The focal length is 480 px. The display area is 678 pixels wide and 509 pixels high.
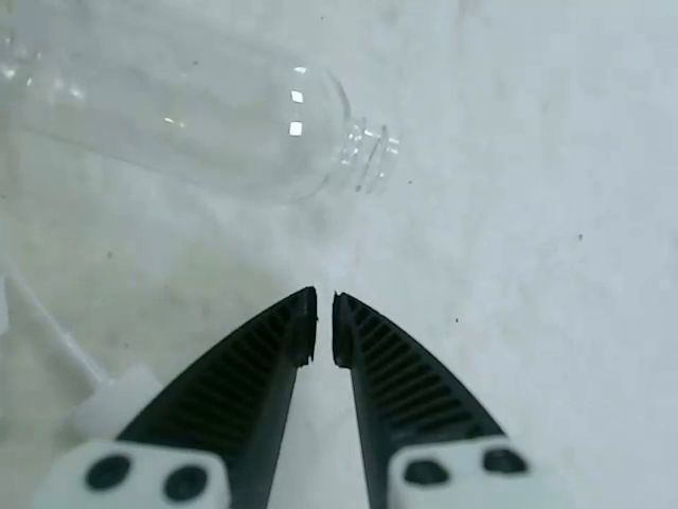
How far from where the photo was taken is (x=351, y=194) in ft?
0.527

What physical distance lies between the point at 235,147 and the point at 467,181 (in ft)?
0.262

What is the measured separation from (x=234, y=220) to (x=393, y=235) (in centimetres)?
5.3

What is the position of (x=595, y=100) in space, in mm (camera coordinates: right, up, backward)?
(92, 57, -178)

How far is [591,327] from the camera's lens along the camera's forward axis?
0.540 feet

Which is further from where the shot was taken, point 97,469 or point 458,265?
point 458,265

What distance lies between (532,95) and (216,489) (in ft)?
0.541

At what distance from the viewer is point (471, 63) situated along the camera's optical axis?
175 millimetres

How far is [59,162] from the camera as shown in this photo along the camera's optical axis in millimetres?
150

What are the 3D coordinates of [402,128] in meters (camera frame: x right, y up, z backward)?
(0.019, 0.044, -0.166)

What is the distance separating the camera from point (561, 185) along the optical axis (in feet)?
0.561

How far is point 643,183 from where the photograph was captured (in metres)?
0.175

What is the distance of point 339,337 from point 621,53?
0.513ft

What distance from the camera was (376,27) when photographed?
17.2 cm

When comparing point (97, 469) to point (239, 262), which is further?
point (239, 262)

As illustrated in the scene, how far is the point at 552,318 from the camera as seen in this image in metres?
0.163

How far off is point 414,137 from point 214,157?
68mm

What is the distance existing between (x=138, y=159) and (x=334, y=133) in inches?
2.52

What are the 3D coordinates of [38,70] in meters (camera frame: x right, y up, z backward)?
(-0.099, 0.059, -0.152)

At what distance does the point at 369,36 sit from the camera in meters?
0.171
